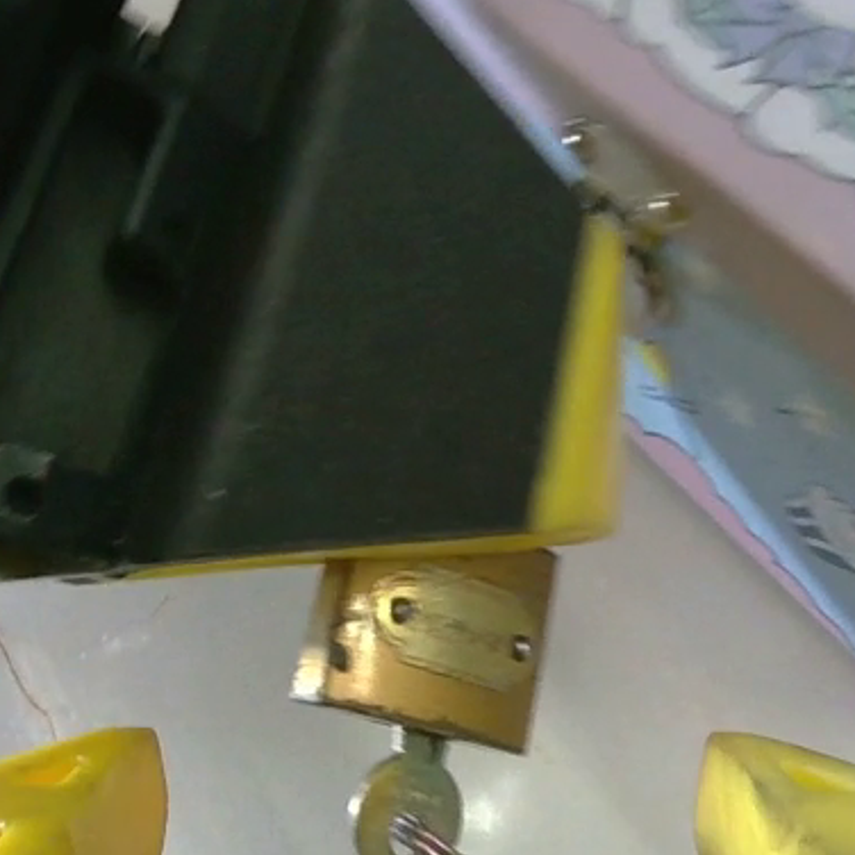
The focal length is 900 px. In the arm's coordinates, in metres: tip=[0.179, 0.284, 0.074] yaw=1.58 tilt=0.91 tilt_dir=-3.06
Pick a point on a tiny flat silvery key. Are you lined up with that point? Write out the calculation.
Tiny flat silvery key: pixel (408, 826)
Spot straight below the gripper: (441, 782)
Gap right in the image ≈ -0.004 m
Gap up in the image ≈ -0.005 m
Image right, in the arm's axes = (cos(yaw), sin(yaw)) = (cos(1.58), sin(1.58)) = (-0.009, 1.000)
Image up, in the arm's axes = (-sin(yaw), cos(yaw)) = (-1.000, -0.009)
Move = gap right × image right + gap up × image up = -0.004 × (-0.009, 1.000) + (-0.005) × (-1.000, -0.009) = (0.005, -0.004) m
New position = tip + move = (0.179, 0.284) + (0.005, -0.004) = (0.184, 0.280) m
Length of the move = √(0.005² + (-0.004)²) = 0.006 m
Lined up (within 0.02 m)? 0.006 < 0.02, so yes
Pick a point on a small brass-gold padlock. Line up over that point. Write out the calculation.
Small brass-gold padlock: pixel (430, 646)
Spot straight below the gripper: (441, 782)
Gap right in the image ≈ -0.001 m
Gap up in the image ≈ 0.013 m
Image right, in the arm's axes = (cos(yaw), sin(yaw)) = (cos(1.58), sin(1.58)) = (-0.009, 1.000)
Image up, in the arm's axes = (-sin(yaw), cos(yaw)) = (-1.000, -0.009)
Move = gap right × image right + gap up × image up = -0.001 × (-0.009, 1.000) + 0.013 × (-1.000, -0.009) = (-0.013, -0.001) m
New position = tip + move = (0.179, 0.284) + (-0.013, -0.001) = (0.166, 0.283) m
Length of the move = √((-0.013)² + (-0.001)²) = 0.013 m
Lined up before moving (within 0.02 m)? 0.013 < 0.02, so yes
